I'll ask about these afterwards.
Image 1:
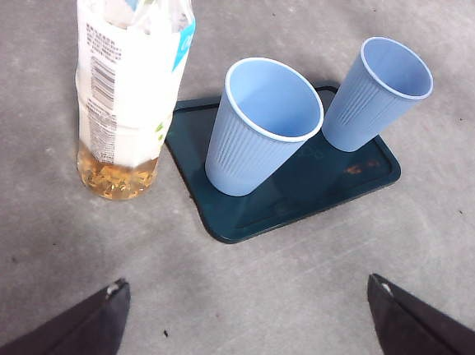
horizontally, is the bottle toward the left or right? left
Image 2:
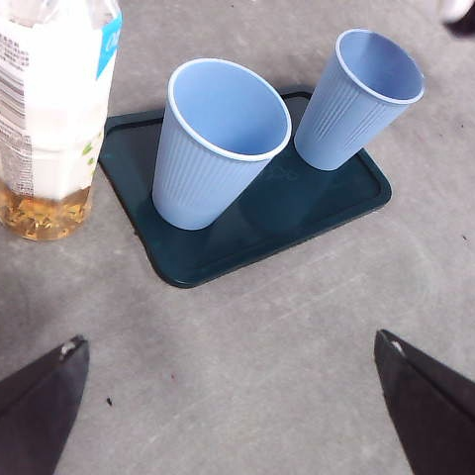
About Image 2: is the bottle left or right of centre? left
